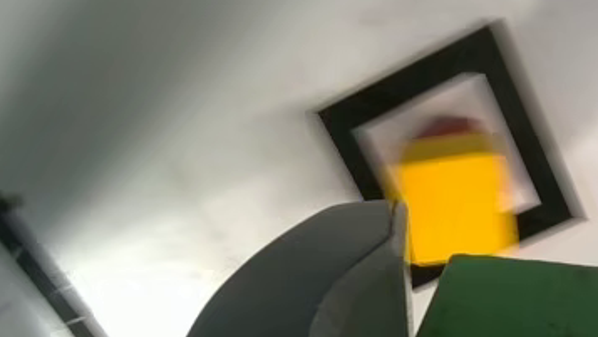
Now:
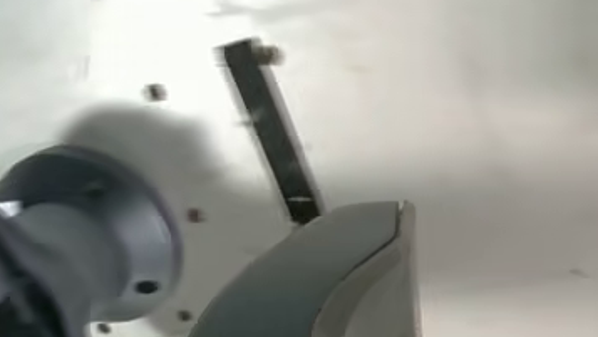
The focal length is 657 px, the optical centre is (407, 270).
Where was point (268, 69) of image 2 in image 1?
[13, 214]
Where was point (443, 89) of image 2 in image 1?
[159, 201]
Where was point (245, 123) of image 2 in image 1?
[9, 262]
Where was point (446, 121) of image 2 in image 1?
[171, 227]
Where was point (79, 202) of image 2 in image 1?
out of view
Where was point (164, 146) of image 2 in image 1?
out of view
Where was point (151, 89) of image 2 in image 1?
out of view
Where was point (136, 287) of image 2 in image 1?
out of view
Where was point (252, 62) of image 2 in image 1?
out of view
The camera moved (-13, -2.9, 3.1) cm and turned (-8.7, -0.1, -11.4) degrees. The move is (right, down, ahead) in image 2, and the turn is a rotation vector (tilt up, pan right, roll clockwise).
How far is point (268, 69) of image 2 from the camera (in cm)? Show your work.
In image 1: (13, 214)
Lens distortion: small
Corrected for the turn = (13, 214) rotated by (8.7, 0.1, 11.4) degrees = (31, 32)
Shift in x = 31 - 268 = -237 px
Pixels from centre = 31 - 407 = -376 px
Depth = (focal length * move right - pixels from centre * move ahead) / shift = (657 * (-13) - (-376) * 3.1) / (-237) = (-8541 - (-1165.6)) / (-237) = -7375.4 / (-237) = 31.1 cm
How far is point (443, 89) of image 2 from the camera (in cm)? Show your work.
In image 1: (159, 201)
Lens distortion: small
Corrected for the turn = (159, 201) rotated by (8.7, 0.1, 11.4) degrees = (181, 49)
Shift in x = 181 - 443 = -262 px
Pixels from centre = 181 - 407 = -226 px
Depth = (focal length * move right - pixels from centre * move ahead) / shift = (657 * (-13) - (-226) * 3.1) / (-262) = (-8541 - (-700.6)) / (-262) = -7840.4 / (-262) = 29.9 cm
